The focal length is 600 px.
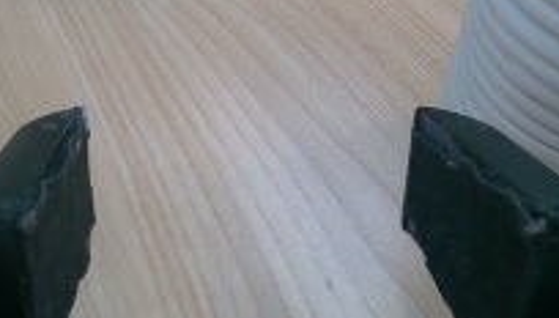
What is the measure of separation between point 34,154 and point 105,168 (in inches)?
5.36

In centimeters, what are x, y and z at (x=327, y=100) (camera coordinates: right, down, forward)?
(1.7, -2.2, 22.3)

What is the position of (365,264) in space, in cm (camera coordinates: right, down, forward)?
(2.5, 3.1, 18.6)

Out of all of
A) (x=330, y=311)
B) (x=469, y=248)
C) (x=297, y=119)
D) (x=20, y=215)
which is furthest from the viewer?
(x=297, y=119)

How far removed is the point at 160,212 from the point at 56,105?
7.0 cm

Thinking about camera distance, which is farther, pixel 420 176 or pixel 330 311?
pixel 330 311

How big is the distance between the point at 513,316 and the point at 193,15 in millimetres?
206

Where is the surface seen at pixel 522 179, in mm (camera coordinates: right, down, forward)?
(30, 2, 79)

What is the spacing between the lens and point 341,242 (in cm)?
19.1

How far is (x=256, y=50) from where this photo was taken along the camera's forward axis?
23.9 centimetres

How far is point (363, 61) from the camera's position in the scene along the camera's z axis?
0.233 meters

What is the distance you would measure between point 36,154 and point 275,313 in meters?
0.115

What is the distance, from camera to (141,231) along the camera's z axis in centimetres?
19.6

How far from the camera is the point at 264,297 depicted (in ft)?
0.596

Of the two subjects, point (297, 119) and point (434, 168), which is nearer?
point (434, 168)

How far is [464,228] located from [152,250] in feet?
0.417

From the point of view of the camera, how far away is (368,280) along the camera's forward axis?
18.3 cm

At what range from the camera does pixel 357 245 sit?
0.190 meters

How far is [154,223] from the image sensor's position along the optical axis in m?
0.198

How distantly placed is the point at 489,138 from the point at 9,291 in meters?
0.068

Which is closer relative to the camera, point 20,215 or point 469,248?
point 20,215

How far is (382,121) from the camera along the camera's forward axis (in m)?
0.216

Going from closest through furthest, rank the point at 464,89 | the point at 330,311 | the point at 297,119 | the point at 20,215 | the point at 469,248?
the point at 20,215, the point at 469,248, the point at 464,89, the point at 330,311, the point at 297,119
